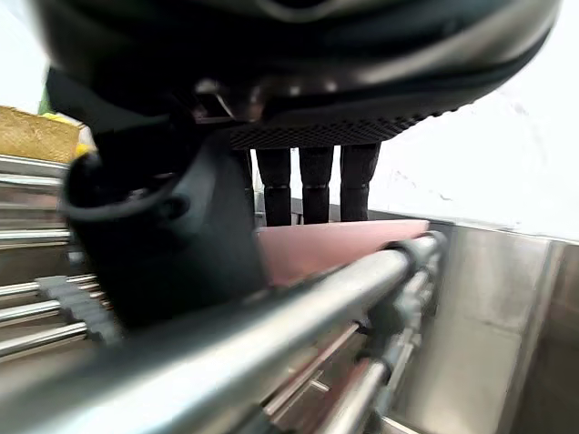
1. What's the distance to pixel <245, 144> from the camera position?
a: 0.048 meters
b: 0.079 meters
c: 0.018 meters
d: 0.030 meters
b
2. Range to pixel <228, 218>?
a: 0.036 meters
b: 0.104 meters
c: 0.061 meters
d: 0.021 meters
c
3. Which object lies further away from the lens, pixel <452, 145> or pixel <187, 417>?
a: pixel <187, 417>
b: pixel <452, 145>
b
